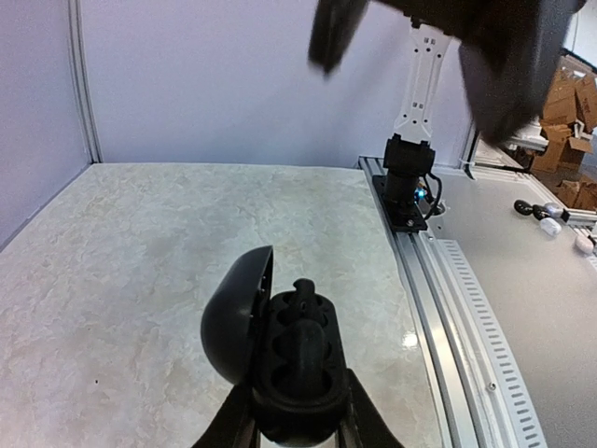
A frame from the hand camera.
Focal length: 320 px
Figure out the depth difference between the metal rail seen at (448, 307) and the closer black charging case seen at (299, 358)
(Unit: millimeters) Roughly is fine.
310 mm
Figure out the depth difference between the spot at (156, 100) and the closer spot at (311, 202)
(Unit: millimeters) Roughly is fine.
107 mm
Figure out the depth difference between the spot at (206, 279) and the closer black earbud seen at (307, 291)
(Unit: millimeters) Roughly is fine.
311 mm
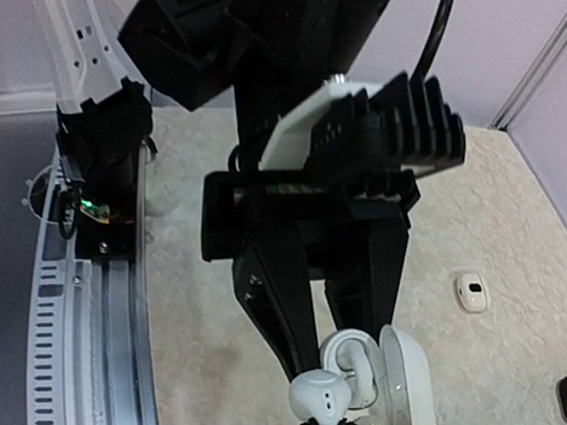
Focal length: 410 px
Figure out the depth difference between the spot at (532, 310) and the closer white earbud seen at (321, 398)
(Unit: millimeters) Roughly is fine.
415 mm
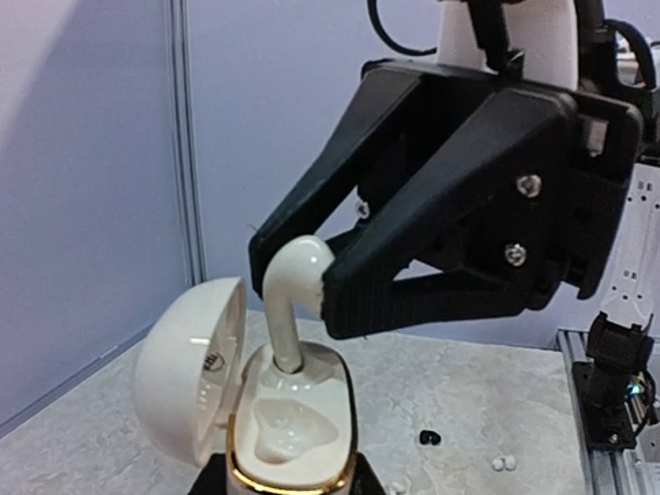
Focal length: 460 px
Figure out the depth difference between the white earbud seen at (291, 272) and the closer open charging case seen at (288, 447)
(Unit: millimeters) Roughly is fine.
23 mm
